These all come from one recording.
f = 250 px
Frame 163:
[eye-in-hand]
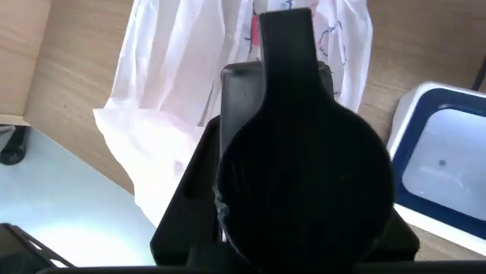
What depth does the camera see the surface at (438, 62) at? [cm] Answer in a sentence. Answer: In this image, the depth of the surface at (438, 62) is roughly 23.6 centimetres.
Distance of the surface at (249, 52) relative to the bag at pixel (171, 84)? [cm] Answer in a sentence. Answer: A straight line from the bag at pixel (171, 84) to the surface at (249, 52) would be 10.4 centimetres long.
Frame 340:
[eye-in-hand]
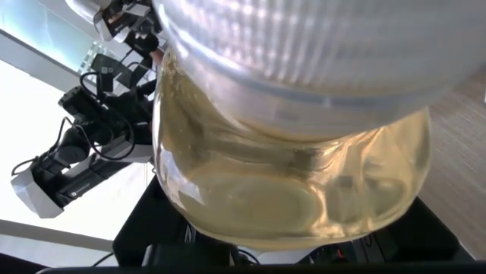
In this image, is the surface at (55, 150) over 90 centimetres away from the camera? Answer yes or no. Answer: No.
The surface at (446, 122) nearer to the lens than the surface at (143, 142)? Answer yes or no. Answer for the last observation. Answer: Yes.
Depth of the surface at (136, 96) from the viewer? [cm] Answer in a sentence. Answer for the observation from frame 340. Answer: The depth of the surface at (136, 96) is 45.6 centimetres.
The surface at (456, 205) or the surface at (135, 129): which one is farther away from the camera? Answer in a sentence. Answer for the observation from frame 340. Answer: Of the surface at (456, 205) and the surface at (135, 129), the one farther from the camera is the surface at (135, 129).
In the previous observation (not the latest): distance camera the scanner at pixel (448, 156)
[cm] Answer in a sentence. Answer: Along the camera's viewing axis, the scanner at pixel (448, 156) is 17.6 centimetres out.
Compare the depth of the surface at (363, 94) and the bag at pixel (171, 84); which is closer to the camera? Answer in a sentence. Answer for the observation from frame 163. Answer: Looking at the surface at (363, 94) and the bag at pixel (171, 84), the camera sits closer to the surface at (363, 94).
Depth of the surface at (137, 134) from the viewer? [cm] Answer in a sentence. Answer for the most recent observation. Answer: From the lens, the surface at (137, 134) is about 45.9 centimetres away.
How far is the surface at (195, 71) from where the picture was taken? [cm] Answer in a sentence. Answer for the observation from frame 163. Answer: Looking through the camera, the surface at (195, 71) is about 31.2 centimetres away.
